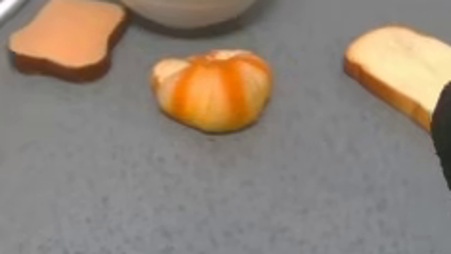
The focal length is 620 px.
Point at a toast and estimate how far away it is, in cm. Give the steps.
Position in the image: (64, 42)
Opposite edges: (19, 30), (112, 45)
Span in pixels = sqrt((112 - 19)**2 + (45 - 30)**2) = 94 px
True span ~ 9.1 cm
Depth = focal length * true span / span in pixels = 620 * 9.1 / 94 = 60.0 cm
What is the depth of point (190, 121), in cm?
52.0
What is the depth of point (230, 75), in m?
0.52
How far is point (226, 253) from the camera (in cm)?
43.6
